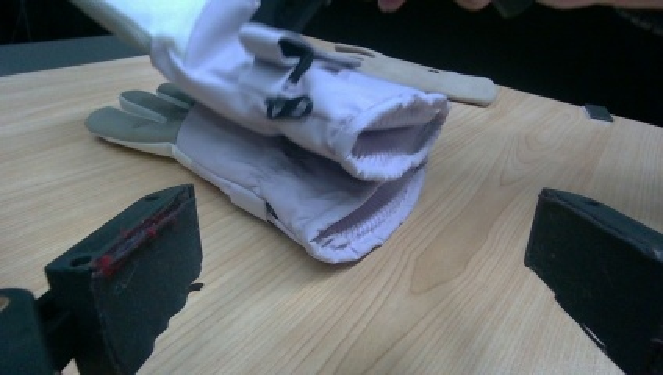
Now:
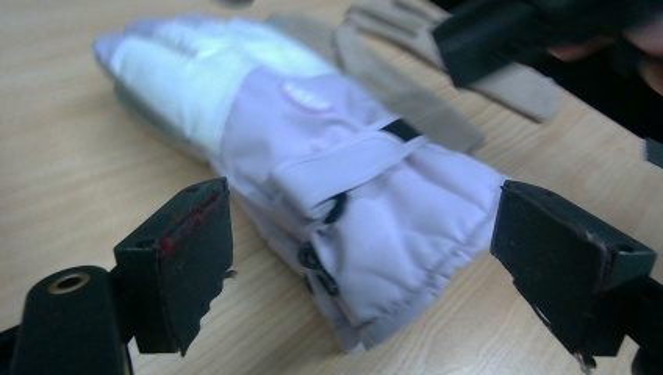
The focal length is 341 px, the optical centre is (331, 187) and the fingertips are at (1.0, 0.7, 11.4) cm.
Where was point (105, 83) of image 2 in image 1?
[81, 125]
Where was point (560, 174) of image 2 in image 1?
[513, 135]
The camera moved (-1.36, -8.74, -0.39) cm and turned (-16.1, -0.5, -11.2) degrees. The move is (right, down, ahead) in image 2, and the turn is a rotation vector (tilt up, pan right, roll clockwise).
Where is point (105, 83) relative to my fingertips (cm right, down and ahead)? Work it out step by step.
In image 1: (81, 125)
Lens distortion: small
Corrected for the turn = (81, 125) rotated by (16.1, 0.5, 11.2) degrees = (84, -36)
Parallax in y = -36 - 83 = -119 px
Pixels from centre = -36 - 187 = -223 px
Depth = (focal length * move down - pixels from centre * move ahead) / parallax = (341 * (-8.74) - (-223) * (-0.39)) / (-119) = (-2980.34 - 86.97) / (-119) = -3067.31 / (-119) = 25.8 cm
Right of the camera ≈ -17.3 cm
Down from the camera ≈ -8.0 cm
From the fingertips = (right, down, depth) - fingertips = (-17.3, -8.0, 25.8) - (1.0, 0.7, 11.4) = (-18.3, -8.7, 14.4) cm
Between the fingers? no
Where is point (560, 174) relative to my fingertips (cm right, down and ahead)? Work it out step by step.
In image 1: (513, 135)
Lens distortion: small
Corrected for the turn = (513, 135) rotated by (16.1, 0.5, 11.2) degrees = (547, 71)
Parallax in y = 71 - 174 = -103 px
Pixels from centre = 71 - 187 = -116 px
Depth = (focal length * move down - pixels from centre * move ahead) / parallax = (341 * (-8.74) - (-116) * (-0.39)) / (-103) = (-2980.34 - 45.24) / (-103) = -3025.58 / (-103) = 29.4 cm
Right of the camera ≈ 20.0 cm
Down from the camera ≈ -1.2 cm
From the fingertips = (right, down, depth) - fingertips = (20.0, -1.2, 29.4) - (1.0, 0.7, 11.4) = (19.0, -1.9, 18.0) cm
Between the fingers? no
